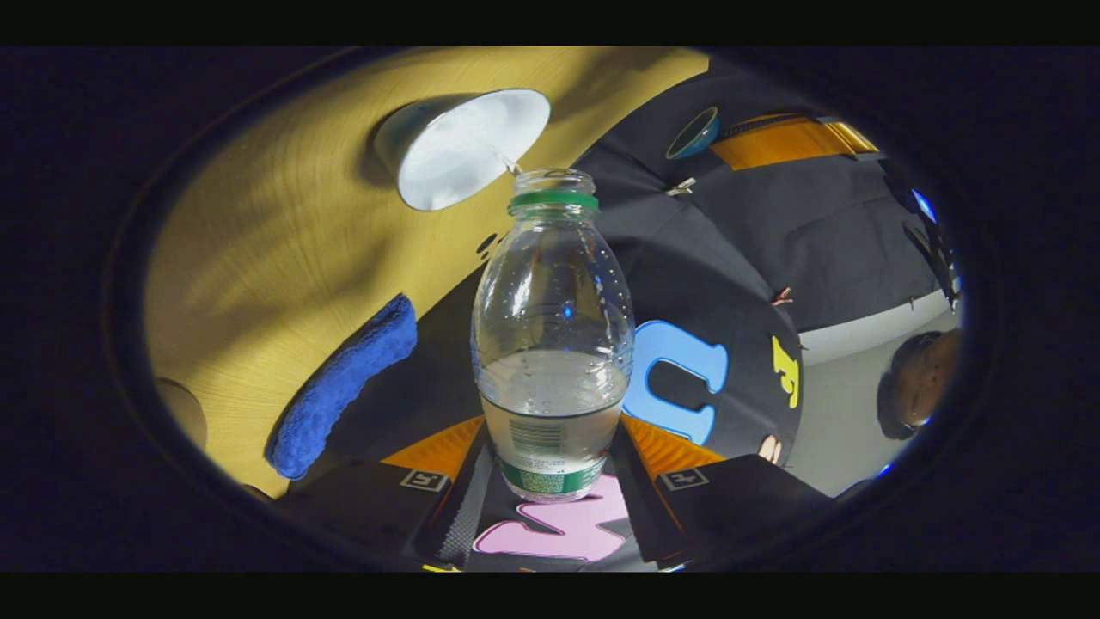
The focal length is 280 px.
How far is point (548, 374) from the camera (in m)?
0.095
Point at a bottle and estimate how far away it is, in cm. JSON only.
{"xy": [552, 344], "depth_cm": 9.3}
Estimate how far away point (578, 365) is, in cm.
9.5
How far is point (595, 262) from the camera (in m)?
0.094
